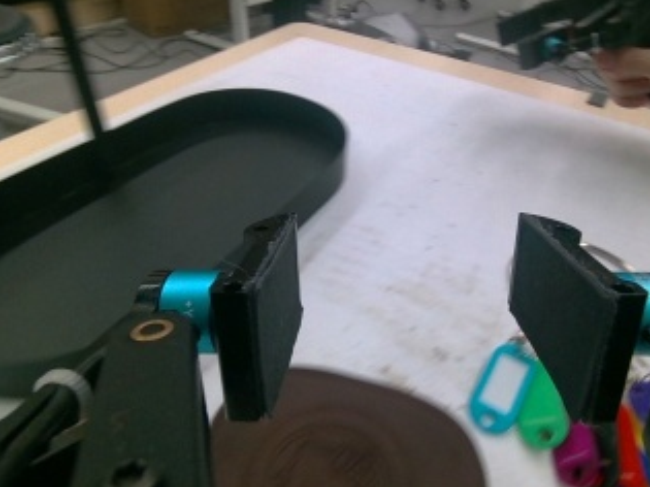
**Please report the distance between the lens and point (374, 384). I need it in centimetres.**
Point (374, 384) sits about 18.8 centimeters away.

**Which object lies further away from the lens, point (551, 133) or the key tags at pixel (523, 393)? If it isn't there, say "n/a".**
Point (551, 133).

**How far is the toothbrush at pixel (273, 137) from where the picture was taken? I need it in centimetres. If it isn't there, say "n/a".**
n/a

